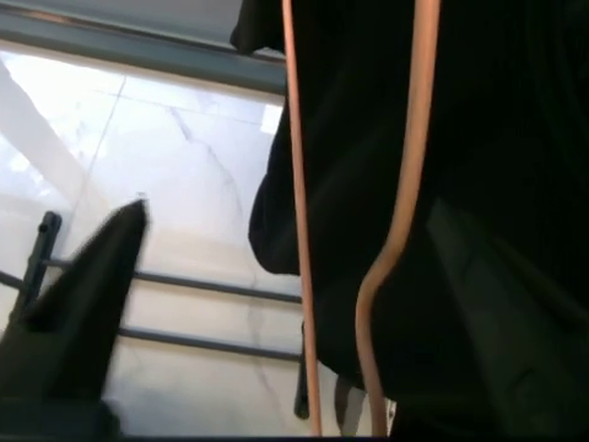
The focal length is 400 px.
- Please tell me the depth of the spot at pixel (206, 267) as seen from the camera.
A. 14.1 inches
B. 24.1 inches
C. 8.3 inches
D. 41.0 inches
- D
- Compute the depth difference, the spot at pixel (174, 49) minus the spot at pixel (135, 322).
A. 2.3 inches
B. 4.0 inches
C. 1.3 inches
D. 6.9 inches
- D
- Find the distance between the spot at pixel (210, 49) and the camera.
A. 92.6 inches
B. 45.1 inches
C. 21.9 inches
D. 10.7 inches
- B
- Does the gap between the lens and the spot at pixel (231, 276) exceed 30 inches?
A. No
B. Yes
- B
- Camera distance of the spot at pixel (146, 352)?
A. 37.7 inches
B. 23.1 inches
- A
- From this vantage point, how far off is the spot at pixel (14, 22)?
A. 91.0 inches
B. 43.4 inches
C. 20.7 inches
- B
